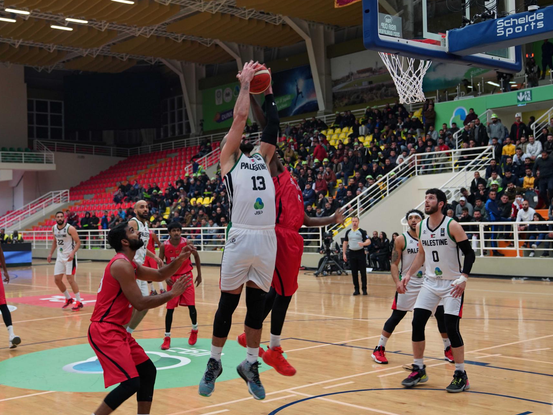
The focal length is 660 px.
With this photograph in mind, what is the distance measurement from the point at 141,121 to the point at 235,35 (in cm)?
993

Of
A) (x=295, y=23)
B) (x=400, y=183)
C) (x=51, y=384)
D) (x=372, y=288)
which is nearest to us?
(x=51, y=384)

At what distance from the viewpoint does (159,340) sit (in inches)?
369

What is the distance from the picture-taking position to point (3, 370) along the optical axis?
25.1 feet

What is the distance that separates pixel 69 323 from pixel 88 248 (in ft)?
62.6

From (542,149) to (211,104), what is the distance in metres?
22.5

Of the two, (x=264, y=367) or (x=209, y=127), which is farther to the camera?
(x=209, y=127)

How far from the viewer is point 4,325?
11246 mm

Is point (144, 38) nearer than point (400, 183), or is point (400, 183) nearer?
point (400, 183)

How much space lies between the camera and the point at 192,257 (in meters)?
20.7

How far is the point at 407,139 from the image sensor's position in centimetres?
2239

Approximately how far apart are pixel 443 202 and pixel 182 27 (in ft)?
76.3

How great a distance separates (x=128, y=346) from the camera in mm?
4755

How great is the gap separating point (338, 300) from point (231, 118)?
23308 mm

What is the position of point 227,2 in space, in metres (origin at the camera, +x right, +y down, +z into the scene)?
(-1.93, -8.16, 26.01)

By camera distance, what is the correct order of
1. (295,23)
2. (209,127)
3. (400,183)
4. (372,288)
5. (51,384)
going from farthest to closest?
(209,127), (295,23), (400,183), (372,288), (51,384)

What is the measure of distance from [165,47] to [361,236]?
20.6m

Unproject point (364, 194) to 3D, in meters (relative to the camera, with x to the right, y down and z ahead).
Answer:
(2.81, -0.41, 20.87)

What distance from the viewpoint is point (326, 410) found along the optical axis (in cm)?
576

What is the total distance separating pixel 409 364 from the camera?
24.5 feet

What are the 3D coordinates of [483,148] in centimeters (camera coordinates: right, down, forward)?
(613, -174, 1945)

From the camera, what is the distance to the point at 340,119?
26948mm

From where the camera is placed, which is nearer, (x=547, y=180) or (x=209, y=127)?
(x=547, y=180)
